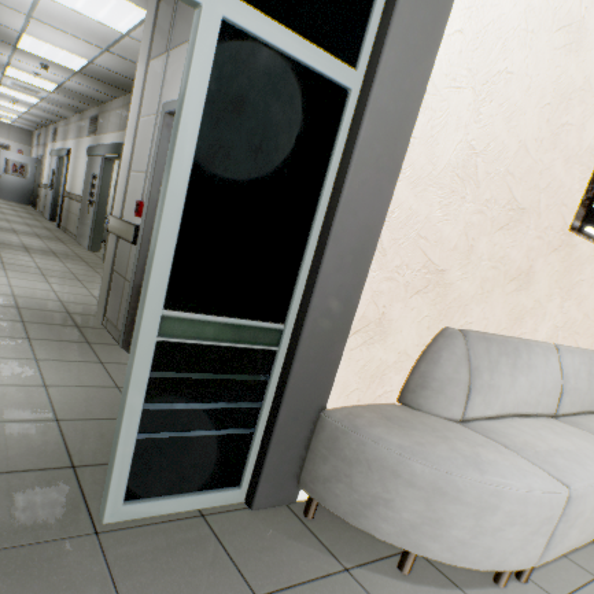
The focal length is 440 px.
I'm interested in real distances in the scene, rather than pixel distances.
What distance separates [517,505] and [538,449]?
0.60m

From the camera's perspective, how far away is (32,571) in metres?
1.38

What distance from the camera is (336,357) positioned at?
219 cm

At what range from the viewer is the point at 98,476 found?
2.01 meters

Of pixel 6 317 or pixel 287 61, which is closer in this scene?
pixel 287 61

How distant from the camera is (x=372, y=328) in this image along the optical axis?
234cm

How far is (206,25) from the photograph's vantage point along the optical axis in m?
1.52

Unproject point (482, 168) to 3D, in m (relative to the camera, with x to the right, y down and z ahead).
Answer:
(0.95, -0.65, 2.52)

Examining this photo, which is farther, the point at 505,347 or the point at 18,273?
the point at 18,273

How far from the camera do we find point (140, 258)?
153 inches

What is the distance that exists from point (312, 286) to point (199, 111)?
844 millimetres

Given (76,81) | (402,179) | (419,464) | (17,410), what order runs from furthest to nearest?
(76,81) → (17,410) → (402,179) → (419,464)

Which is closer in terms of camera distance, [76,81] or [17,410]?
[17,410]

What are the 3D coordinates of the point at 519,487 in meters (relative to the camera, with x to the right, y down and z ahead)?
(0.95, 0.83, 1.93)

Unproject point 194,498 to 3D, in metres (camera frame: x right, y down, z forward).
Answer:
(-0.50, 0.98, 1.97)

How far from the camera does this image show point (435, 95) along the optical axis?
85.5 inches

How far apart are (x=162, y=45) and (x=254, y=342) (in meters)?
3.32

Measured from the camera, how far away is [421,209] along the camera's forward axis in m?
2.32

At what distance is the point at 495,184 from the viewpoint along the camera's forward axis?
2.63 metres

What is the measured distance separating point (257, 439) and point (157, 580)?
781 mm

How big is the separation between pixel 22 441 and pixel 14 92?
12868 millimetres

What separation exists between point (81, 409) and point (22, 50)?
25.1 ft

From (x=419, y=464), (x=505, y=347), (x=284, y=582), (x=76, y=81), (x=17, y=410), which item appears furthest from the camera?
(x=76, y=81)
